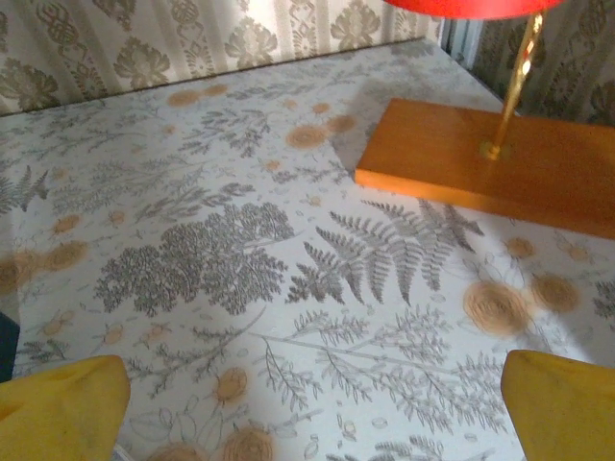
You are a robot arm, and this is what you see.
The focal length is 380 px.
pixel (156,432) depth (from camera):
21.0 cm
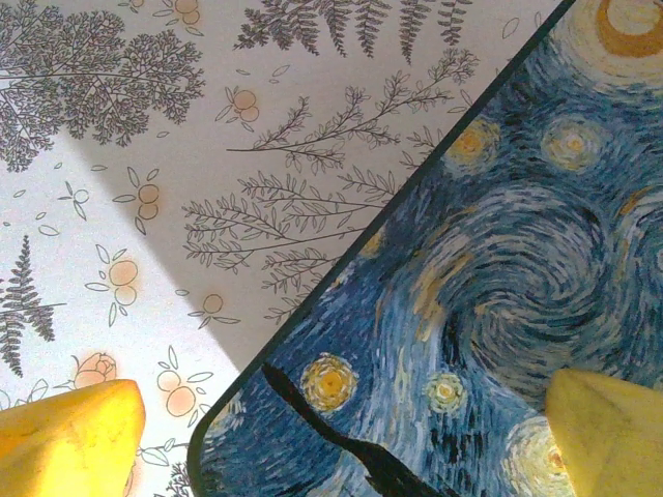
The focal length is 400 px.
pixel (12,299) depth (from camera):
17.7 cm
